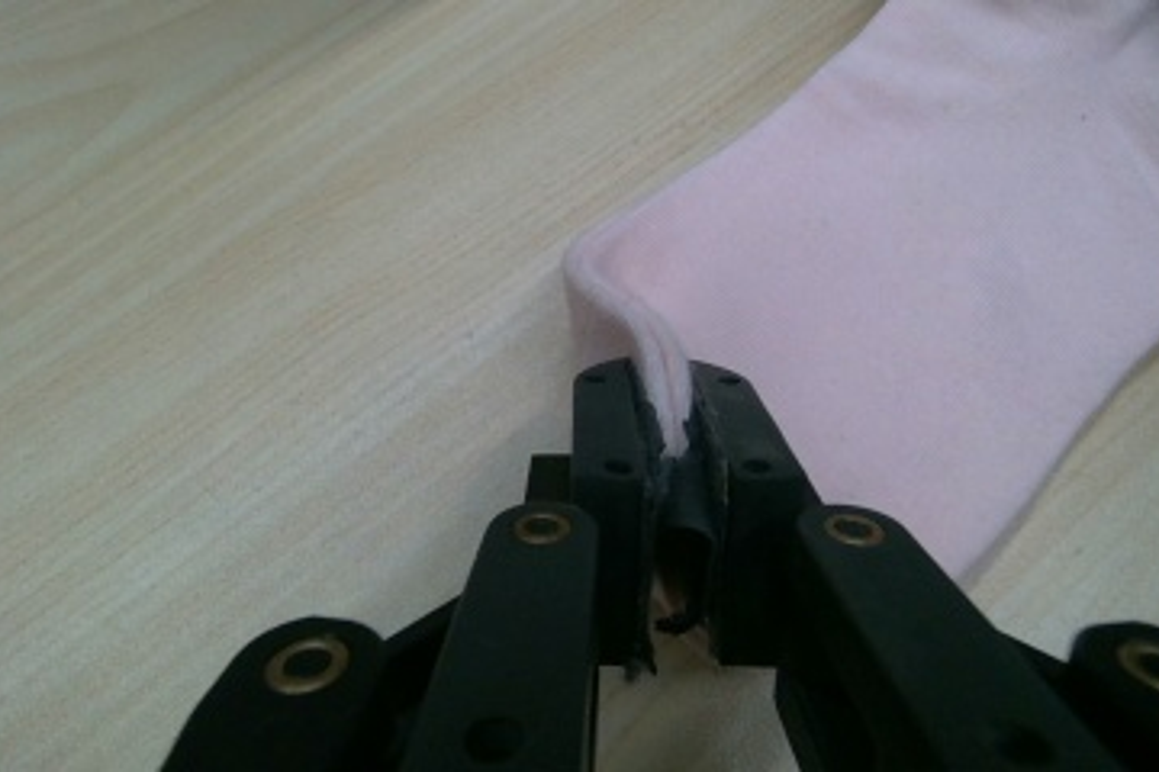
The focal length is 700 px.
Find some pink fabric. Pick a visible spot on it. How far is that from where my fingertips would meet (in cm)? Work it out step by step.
Where the fingertips would meet: at (655, 432), depth ≈ 11.4 cm
Pink fabric: at (948, 239), depth ≈ 12.3 cm
Ahead = object depth − fingertip depth = 12.3 − 11.4 = 0.9 cm
Right of the fingertips ≈ 5.3 cm
Down from the fingertips ≈ -3.4 cm
Straight-line distance = √(ahead² + right² + down²) = √(0.9² + 5.3² + (-3.4)²) = 6.4 cm
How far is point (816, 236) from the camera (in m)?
0.124
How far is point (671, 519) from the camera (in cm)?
7.7
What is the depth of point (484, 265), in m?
0.134
